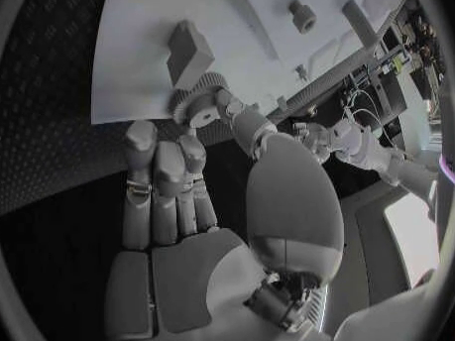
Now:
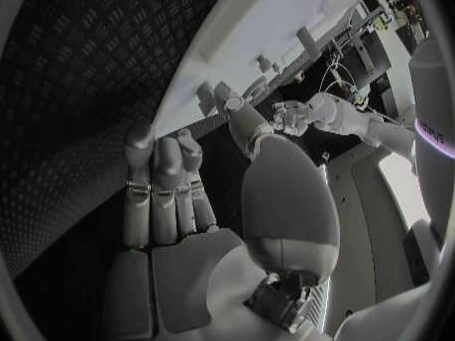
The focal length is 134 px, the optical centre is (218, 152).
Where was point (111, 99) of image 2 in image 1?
moved
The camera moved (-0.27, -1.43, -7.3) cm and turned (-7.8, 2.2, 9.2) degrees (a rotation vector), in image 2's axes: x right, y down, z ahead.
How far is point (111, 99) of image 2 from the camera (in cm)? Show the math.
Match in image 1: it moved, so can't triangulate
Depth ≈ 7.1 cm
